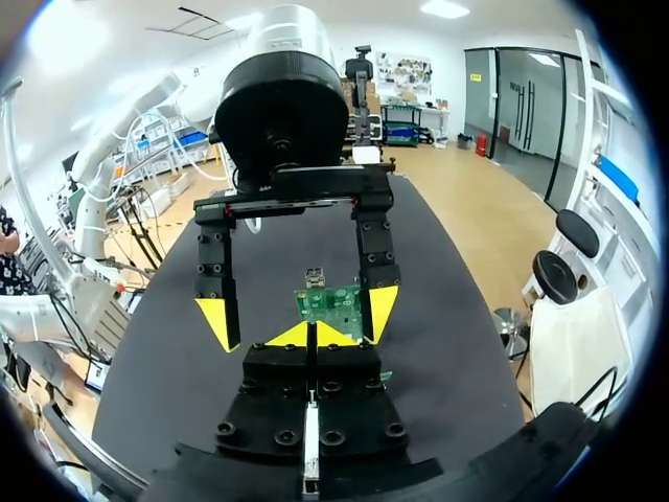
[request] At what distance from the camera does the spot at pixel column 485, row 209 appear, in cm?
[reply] 176.4 cm
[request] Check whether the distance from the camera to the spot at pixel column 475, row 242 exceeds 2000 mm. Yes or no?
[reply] No
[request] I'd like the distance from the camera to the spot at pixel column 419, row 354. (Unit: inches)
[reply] 9.9 in
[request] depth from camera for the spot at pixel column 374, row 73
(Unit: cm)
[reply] 283.7 cm
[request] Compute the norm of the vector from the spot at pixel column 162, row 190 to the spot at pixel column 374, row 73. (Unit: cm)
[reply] 385.1 cm
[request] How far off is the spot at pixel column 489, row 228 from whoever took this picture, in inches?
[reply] 60.7 in
